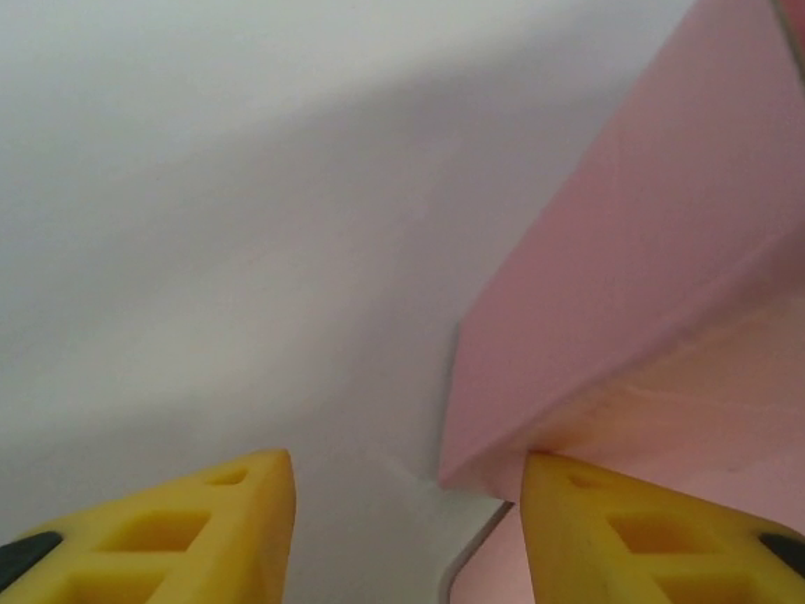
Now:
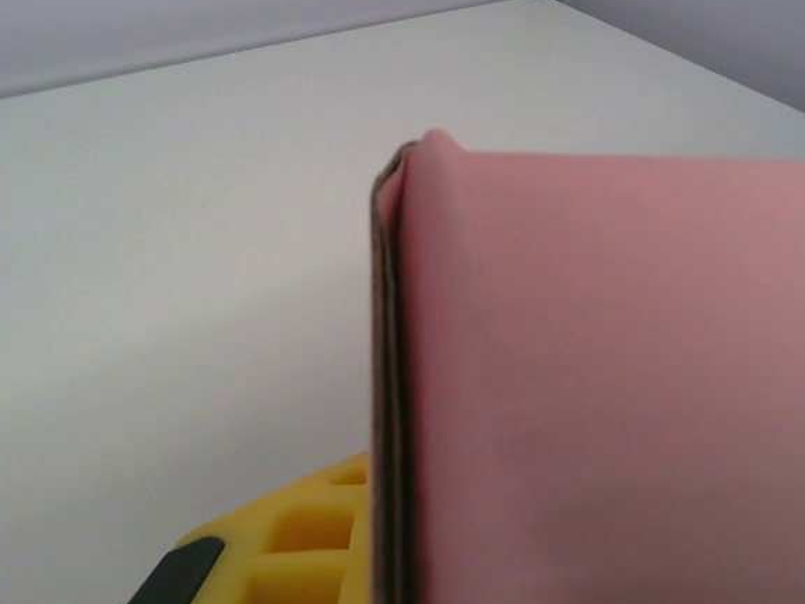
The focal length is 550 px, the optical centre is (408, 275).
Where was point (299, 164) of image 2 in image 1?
out of view
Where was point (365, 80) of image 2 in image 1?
out of view
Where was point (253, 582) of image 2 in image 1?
on the gripper
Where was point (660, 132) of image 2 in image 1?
out of view
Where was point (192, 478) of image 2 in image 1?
[115, 131]
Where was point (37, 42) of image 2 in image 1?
out of view
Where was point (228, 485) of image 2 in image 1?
[177, 147]
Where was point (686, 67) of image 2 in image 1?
out of view
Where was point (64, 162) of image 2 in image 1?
out of view
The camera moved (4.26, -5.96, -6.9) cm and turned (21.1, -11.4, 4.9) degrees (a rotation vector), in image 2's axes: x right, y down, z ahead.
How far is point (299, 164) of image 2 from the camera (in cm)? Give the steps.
Same point in image 1: out of view, so can't triangulate
Depth by eye: about 38.3 cm
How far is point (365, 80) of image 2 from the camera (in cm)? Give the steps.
Same point in image 1: out of view, so can't triangulate
Depth by eye: about 47.9 cm
